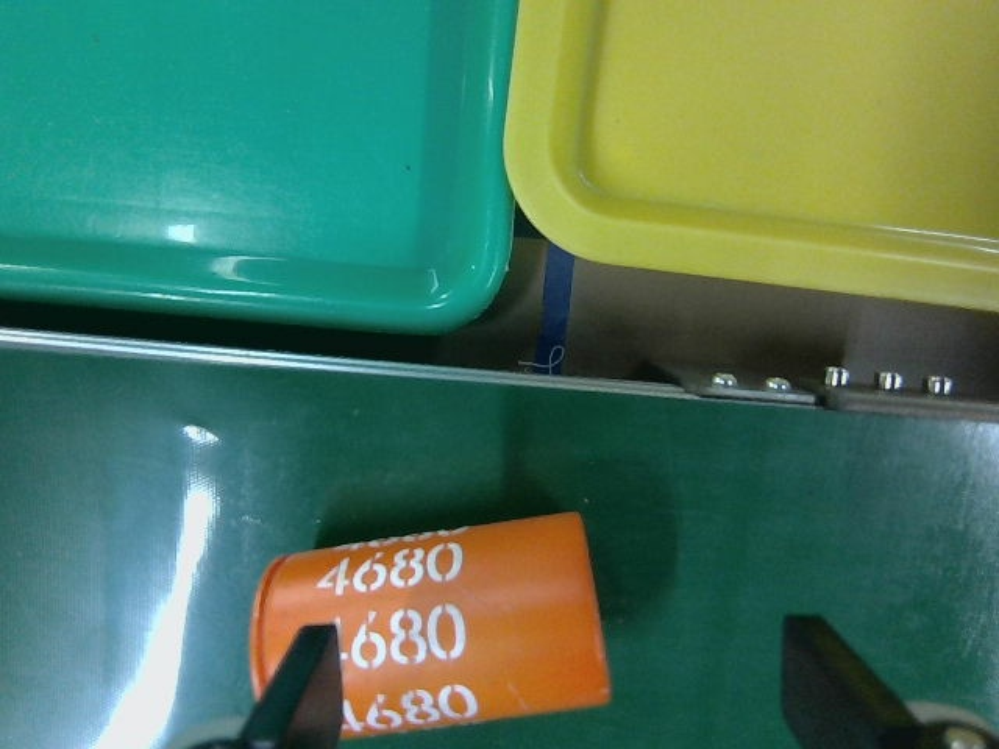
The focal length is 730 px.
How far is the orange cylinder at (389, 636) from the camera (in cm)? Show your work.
Actual size ≈ 8.4 cm
Endpoints: (252, 656), (597, 607)
Apparent size = √((597 − 252)² + (656 − 607)²) = 348 px
Distance = focal length × actual size / apparent size = 730 × 8.4 / 348 = 17.6 cm
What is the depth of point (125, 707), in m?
0.208
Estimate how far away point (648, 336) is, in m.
0.261
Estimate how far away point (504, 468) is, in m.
0.196
